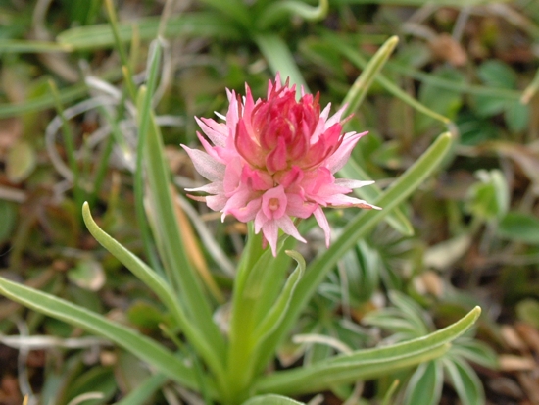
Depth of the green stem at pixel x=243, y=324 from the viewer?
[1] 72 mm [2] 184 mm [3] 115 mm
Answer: 3
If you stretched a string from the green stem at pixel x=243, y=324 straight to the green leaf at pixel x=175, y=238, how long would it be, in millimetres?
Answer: 15 mm.
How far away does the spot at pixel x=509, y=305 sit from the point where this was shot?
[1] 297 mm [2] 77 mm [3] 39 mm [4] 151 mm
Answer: 4
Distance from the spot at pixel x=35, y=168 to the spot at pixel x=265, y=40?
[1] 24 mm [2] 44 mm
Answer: 2
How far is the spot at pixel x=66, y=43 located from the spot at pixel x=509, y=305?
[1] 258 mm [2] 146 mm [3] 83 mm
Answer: 3
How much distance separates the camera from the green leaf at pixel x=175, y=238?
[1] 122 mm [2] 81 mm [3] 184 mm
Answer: 1
